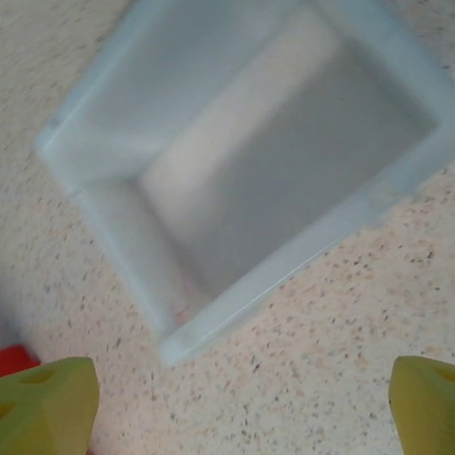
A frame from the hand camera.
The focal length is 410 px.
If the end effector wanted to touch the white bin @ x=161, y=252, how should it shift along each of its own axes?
Left 47 millimetres, down 51 millimetres and forward 145 millimetres
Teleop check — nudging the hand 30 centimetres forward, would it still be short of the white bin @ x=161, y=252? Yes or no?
No
